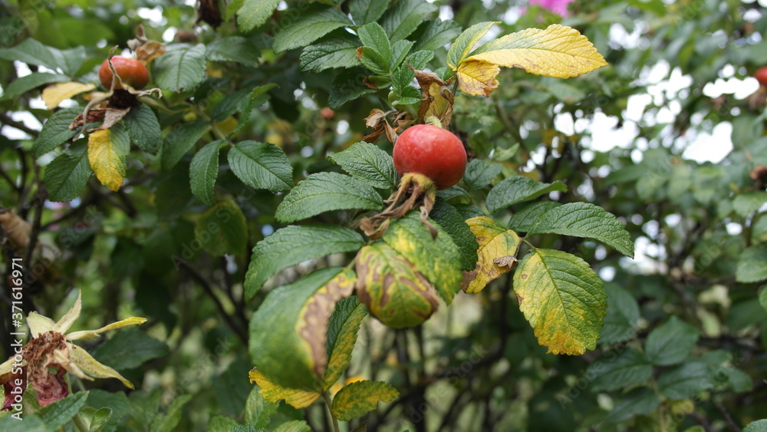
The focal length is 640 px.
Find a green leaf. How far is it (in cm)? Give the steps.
Pixel: (297, 328)
Edges: (271, 381), (327, 268)
Size in the image = √((327 − 271)² + (381 − 268)²) = 126 px
Physical size ≈ 3.4 cm
Distance from the camera = focal length × physical size / size in the image = 640 × 3.4 / 126 = 17.3 cm
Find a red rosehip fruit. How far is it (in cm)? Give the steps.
Pixel: (430, 154)
Edges: (396, 141), (465, 168)
Size in the image = √((465 − 396)² + (168 − 141)²) = 74 px
Physical size ≈ 2.5 cm
Distance from the camera = focal length × physical size / size in the image = 640 × 2.5 / 74 = 21.6 cm
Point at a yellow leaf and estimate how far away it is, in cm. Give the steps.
Pixel: (543, 51)
Edges: (474, 51), (603, 57)
Size in the image = √((603 − 474)² + (57 − 51)²) = 129 px
Physical size ≈ 4.4 cm
Distance from the camera = focal length × physical size / size in the image = 640 × 4.4 / 129 = 21.8 cm
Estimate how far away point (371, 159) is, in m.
0.23
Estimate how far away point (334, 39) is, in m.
0.27
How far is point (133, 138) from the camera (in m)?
0.26
